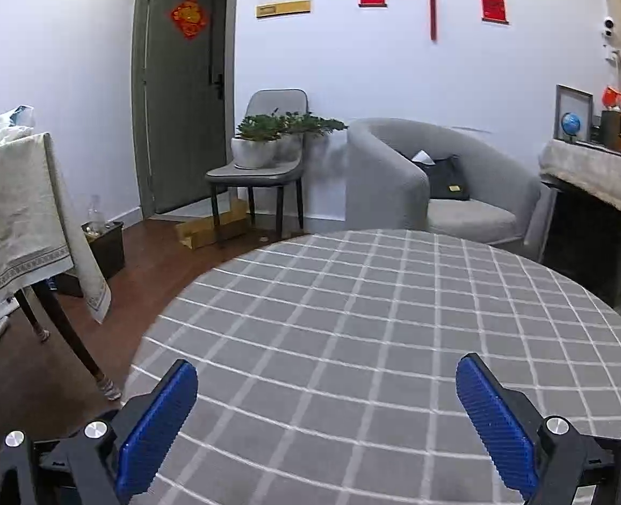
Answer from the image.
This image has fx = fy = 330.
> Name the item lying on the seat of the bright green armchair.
The armchair is grey, not green; a black bag is on it.
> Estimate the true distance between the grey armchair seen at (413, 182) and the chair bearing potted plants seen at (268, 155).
around 830mm
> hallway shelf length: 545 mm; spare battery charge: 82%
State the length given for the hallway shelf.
545 mm
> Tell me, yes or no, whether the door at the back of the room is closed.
Yes, it looks closed.
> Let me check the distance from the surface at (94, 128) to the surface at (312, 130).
around 1442mm
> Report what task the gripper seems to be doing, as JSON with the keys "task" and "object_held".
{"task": "none evident; the open gripper is over a bare part of the table", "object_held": null}
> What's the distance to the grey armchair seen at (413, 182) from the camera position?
around 879mm
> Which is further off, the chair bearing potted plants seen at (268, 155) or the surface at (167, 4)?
the surface at (167, 4)
